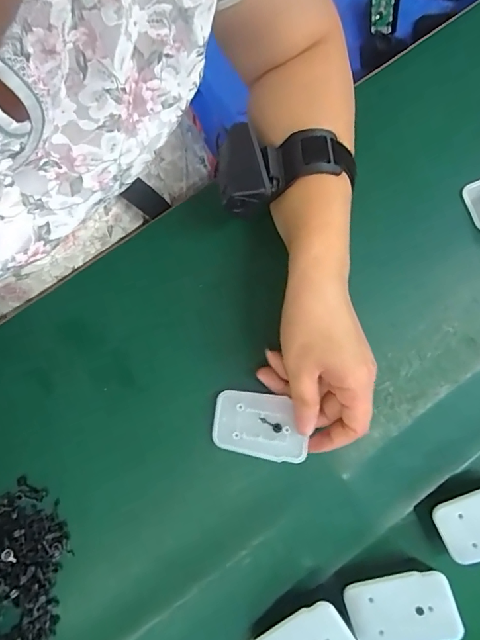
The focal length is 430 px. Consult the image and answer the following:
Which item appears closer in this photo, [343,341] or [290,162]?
[343,341]

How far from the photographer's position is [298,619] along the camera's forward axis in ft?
0.962

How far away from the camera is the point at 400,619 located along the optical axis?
297 millimetres

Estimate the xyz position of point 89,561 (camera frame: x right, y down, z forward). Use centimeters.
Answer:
(-10.9, 17.4, 31.5)

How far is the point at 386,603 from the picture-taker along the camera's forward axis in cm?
30.0

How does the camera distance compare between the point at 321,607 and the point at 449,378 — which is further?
the point at 449,378

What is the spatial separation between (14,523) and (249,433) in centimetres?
18.4

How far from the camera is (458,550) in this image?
0.314 meters

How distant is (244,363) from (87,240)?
17.2 cm

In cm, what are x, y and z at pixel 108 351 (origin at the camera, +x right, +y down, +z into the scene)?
(-10.7, 2.5, 35.0)

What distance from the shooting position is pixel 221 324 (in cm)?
35.0

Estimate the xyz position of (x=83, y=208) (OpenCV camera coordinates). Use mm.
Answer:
(-101, -72, 274)

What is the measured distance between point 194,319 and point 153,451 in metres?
0.107

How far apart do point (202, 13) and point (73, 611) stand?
0.395 m

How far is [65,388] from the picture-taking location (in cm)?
33.9

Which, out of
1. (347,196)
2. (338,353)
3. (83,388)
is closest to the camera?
(338,353)

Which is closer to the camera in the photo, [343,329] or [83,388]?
[343,329]

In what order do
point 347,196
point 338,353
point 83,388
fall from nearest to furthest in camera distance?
point 338,353, point 347,196, point 83,388

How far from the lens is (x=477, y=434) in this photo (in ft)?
1.114

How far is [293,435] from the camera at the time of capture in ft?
1.038

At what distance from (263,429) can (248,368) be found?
47 millimetres

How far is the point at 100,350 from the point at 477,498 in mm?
299

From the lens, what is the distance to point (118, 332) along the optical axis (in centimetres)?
35.4
